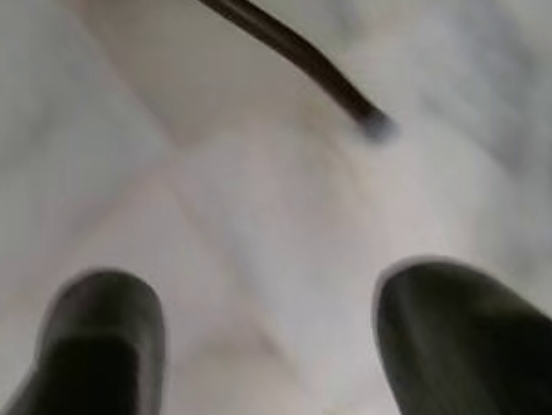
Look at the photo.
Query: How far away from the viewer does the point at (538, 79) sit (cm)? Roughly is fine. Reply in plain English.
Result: The depth of the point at (538, 79) is 76 cm.
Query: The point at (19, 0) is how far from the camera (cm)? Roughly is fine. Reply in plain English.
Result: Seen from the camera, the point at (19, 0) lies at a depth of 76 cm.
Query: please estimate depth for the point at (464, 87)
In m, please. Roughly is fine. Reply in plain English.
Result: Seen from the camera, the point at (464, 87) lies at a depth of 0.74 m.
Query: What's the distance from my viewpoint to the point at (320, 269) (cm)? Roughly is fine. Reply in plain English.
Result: The point at (320, 269) has a depth from the camera of 68 cm.
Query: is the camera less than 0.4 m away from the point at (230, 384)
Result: No
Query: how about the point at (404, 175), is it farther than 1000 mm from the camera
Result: No
